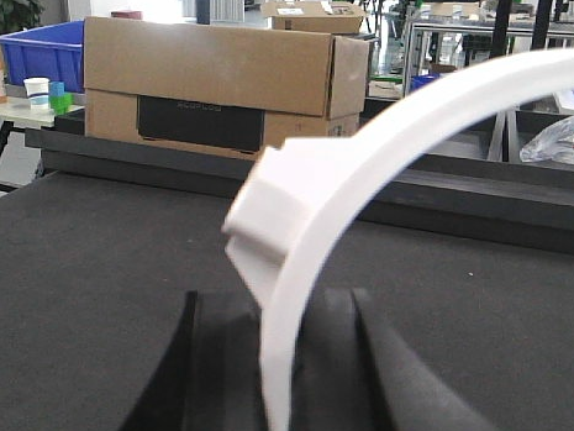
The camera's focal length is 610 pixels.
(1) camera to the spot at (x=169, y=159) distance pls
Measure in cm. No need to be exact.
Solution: 104cm
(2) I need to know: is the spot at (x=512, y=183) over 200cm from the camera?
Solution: no
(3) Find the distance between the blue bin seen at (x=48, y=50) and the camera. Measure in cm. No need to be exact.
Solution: 170cm
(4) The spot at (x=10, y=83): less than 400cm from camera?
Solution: yes
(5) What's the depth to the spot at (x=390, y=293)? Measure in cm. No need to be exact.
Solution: 79cm
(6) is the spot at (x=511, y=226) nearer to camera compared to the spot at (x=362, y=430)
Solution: no
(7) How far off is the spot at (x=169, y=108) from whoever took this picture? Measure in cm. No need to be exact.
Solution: 104cm
